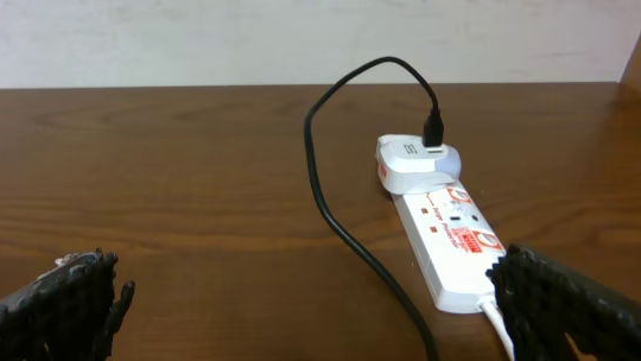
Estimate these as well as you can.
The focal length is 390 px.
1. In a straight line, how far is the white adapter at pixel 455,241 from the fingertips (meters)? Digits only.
0.235
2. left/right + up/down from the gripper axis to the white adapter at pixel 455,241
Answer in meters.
0.120 to the right, 0.117 down
